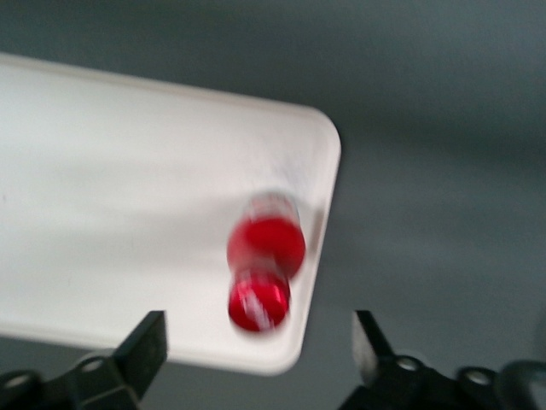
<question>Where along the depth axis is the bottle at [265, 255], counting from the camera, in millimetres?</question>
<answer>about 228 mm</answer>
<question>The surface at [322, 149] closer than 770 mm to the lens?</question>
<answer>yes</answer>
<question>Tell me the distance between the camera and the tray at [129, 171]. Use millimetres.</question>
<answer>about 314 mm</answer>
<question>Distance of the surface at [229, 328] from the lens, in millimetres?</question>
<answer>about 344 mm</answer>
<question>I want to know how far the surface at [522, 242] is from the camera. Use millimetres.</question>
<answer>about 332 mm</answer>
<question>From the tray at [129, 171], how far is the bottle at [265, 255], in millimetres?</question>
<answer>about 173 mm</answer>
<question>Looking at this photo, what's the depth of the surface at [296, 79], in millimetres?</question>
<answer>about 301 mm</answer>
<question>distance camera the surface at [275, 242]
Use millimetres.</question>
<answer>about 237 mm</answer>
